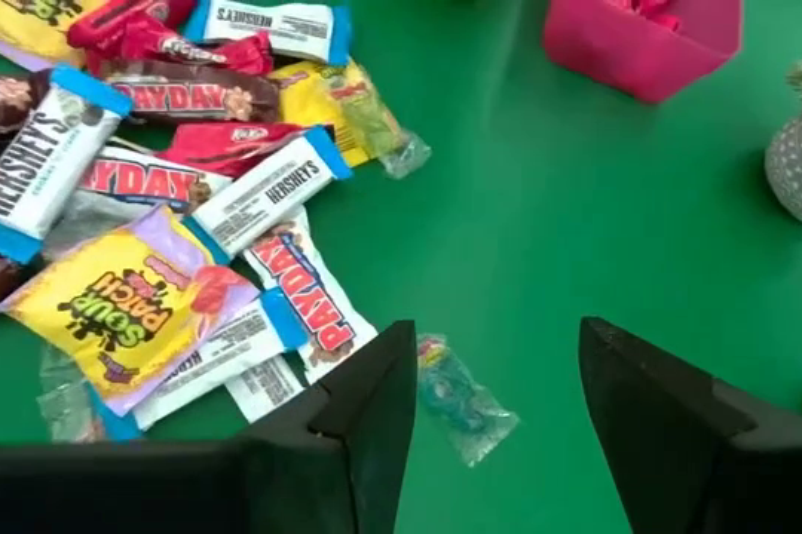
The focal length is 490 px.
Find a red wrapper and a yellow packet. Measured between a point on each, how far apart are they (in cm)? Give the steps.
Red wrapper: pixel (220, 147), depth: about 25.6 cm
Yellow packet: pixel (309, 106), depth: about 28.8 cm
Gap in the image plane: about 5.0 cm
Depth gap = 28.8 - 25.6 = 3.2 cm
Total distance = sqrt(gap in the image plane^2 + depth gap^2) = sqrt(5.0^2 + 3.2^2) = 5.9 cm
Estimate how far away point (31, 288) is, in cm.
20.9
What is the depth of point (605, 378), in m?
0.09
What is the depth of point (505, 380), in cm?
28.2
